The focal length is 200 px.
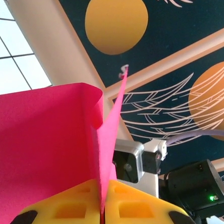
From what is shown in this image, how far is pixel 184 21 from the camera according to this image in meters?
0.537

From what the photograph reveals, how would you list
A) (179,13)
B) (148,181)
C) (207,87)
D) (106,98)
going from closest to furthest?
(148,181), (179,13), (207,87), (106,98)

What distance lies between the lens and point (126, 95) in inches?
24.81

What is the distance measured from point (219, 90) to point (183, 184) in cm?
39.4

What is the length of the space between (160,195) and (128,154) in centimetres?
11.0

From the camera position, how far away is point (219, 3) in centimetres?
50.8

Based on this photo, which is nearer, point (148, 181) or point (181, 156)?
point (148, 181)

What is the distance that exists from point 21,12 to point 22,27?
6.1cm

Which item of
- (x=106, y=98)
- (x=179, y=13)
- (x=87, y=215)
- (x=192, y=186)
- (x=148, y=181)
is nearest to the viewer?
(x=87, y=215)

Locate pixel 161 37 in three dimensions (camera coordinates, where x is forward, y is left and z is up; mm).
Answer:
(560, -135, 205)

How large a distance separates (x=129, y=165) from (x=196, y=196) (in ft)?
0.349

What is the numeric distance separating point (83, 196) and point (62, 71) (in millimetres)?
609

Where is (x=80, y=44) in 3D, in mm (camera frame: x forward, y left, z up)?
(608, 98, 207)

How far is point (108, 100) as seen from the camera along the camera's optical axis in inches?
25.53

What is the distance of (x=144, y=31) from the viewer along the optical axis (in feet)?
1.852

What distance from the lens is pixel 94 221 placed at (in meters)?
0.057

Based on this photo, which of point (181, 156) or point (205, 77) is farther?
point (181, 156)

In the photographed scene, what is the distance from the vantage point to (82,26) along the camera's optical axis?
23.38 inches

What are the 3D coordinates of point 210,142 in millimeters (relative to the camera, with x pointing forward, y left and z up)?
(624, -301, -94)

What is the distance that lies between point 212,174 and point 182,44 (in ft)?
1.330

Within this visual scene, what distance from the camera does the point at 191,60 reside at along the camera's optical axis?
55.9 cm

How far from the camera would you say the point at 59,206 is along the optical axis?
0.067 meters

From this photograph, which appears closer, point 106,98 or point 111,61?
point 111,61
